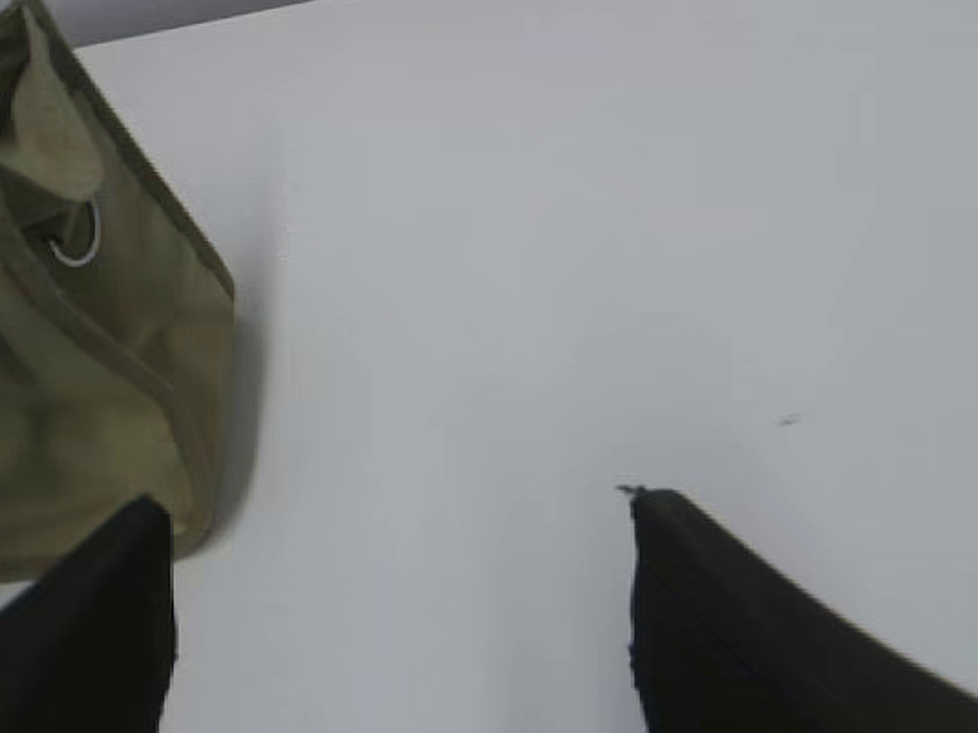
forward gap from the gripper tips along the gripper's axis to the bag @ (28,302) = 8 inches.
the bag @ (28,302) left-right offset from the gripper axis = Left by 5 inches.
